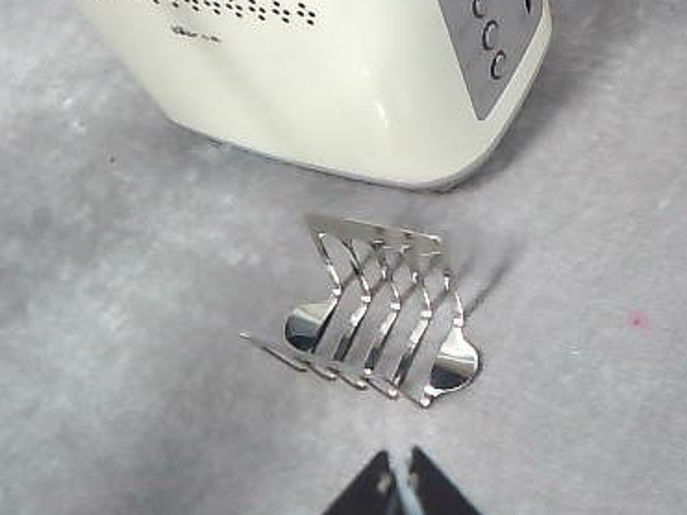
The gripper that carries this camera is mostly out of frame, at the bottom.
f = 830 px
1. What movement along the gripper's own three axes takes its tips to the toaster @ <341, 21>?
3 centimeters left, 6 centimeters up, 27 centimeters forward
